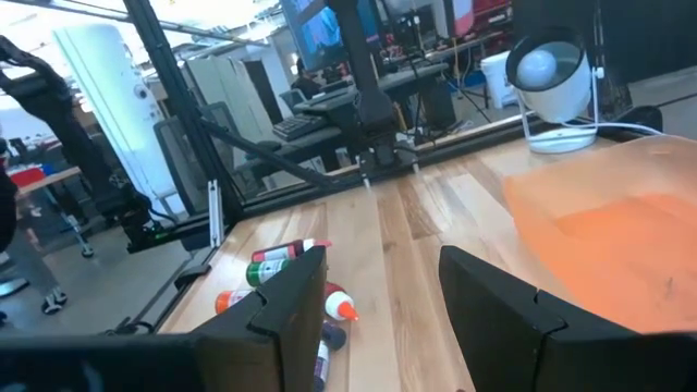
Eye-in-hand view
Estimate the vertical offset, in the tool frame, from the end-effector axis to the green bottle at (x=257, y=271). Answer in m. down 0.20 metres
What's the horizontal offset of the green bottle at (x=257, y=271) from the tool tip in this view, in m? left 0.13 metres
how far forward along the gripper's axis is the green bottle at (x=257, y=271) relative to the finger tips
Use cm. 31 centimetres
